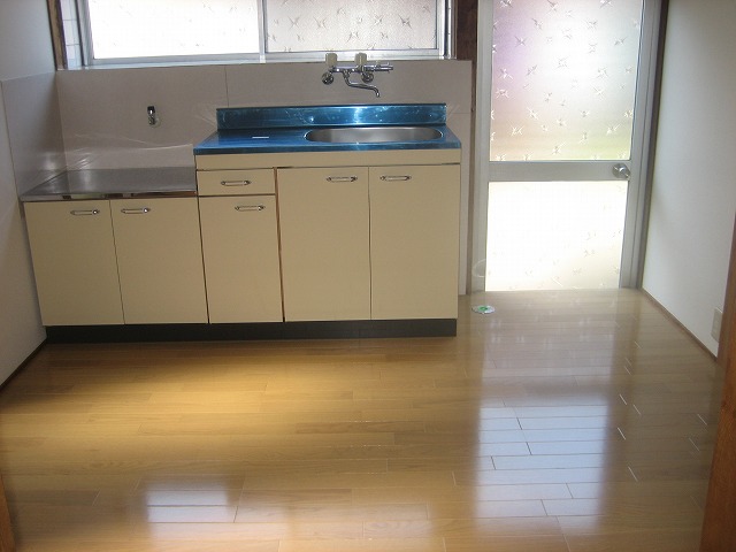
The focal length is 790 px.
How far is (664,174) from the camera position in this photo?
403 cm

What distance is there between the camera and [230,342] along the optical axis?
12.4 feet

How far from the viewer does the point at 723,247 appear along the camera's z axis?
3.41 meters

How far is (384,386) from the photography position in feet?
10.8

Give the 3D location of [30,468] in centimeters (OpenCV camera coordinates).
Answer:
(-118, 67, 277)

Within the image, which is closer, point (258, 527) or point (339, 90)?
point (258, 527)

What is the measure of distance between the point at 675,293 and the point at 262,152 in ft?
7.00

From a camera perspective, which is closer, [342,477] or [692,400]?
[342,477]

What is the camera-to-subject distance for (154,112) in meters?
3.94

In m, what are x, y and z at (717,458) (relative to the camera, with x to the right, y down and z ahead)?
(0.78, 0.41, 1.76)

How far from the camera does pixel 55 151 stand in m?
3.88

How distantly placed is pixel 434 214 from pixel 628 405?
1.16 meters

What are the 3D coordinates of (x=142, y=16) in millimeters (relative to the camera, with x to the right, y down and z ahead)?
(-1139, -1307, 3990)

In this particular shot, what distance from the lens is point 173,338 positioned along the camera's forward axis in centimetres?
379

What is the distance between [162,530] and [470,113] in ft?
8.25

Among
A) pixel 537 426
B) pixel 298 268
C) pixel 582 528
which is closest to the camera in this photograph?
pixel 582 528

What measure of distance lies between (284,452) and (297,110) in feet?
6.00

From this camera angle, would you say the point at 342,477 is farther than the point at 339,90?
No

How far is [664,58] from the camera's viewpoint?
398 centimetres

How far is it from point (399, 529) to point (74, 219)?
2.09 m

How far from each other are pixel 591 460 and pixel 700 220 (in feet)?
4.83

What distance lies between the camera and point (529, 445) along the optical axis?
9.29 ft

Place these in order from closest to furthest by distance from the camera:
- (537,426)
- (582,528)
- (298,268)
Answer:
(582,528) → (537,426) → (298,268)
